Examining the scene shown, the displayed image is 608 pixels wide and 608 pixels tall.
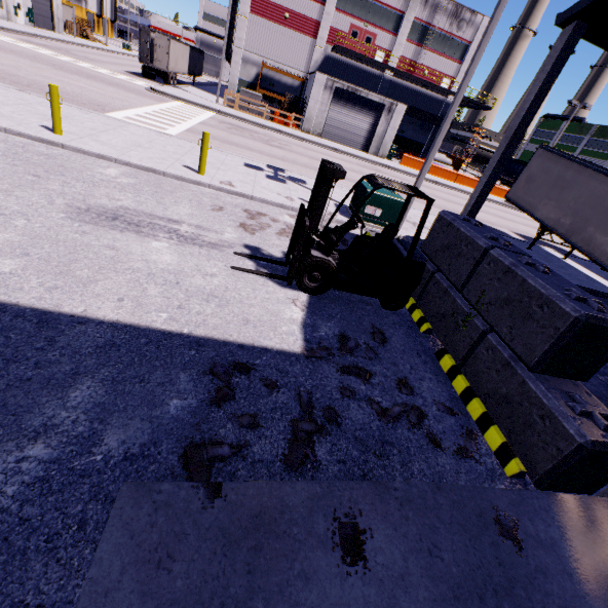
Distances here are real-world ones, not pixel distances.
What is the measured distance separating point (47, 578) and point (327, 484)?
6.65 feet

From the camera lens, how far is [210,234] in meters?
7.08

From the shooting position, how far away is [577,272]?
14.7m

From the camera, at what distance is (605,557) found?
297 cm

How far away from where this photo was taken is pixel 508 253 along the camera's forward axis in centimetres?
536

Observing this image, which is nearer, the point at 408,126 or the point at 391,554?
the point at 391,554

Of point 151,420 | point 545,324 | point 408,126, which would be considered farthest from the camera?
point 408,126

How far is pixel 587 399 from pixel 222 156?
13.1 metres

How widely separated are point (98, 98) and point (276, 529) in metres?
21.4

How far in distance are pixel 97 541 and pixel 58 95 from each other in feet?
35.7

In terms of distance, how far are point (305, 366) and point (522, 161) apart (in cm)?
9342

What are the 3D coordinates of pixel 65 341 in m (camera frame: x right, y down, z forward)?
(-2.67, 0.42, 3.68)

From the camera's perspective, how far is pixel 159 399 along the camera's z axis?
343cm

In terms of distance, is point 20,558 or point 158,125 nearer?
point 20,558

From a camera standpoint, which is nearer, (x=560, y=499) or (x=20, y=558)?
(x=20, y=558)

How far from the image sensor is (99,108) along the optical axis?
48.8 feet

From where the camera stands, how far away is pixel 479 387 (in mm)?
5057

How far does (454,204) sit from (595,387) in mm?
17806

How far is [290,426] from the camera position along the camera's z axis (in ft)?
11.9

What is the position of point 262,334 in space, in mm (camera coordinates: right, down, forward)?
(-609, 449, 4799)

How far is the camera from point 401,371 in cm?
504

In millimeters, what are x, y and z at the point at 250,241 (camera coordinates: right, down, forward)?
(-1210, -1383, 7377)

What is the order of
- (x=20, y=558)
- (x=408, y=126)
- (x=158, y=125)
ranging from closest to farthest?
(x=20, y=558)
(x=158, y=125)
(x=408, y=126)
